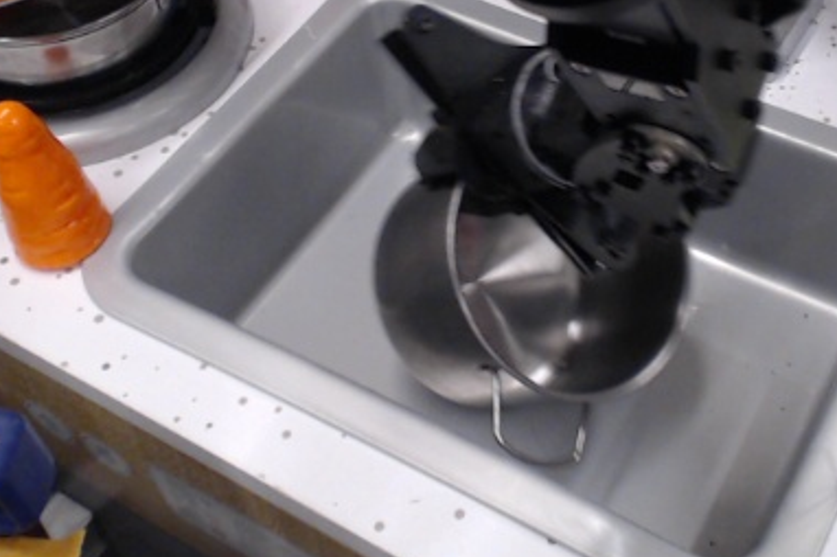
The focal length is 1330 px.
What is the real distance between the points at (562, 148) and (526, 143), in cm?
1.4
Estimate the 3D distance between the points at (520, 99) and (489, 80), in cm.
4.8
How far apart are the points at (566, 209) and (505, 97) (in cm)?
4.0
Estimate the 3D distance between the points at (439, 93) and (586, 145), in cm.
9.3
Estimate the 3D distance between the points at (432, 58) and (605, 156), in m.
0.105
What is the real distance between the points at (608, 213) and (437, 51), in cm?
7.3
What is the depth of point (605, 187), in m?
0.338
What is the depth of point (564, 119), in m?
0.346
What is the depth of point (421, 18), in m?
0.402
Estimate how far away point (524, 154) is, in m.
0.361
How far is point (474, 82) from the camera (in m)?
0.405
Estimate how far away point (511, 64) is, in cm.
41.1
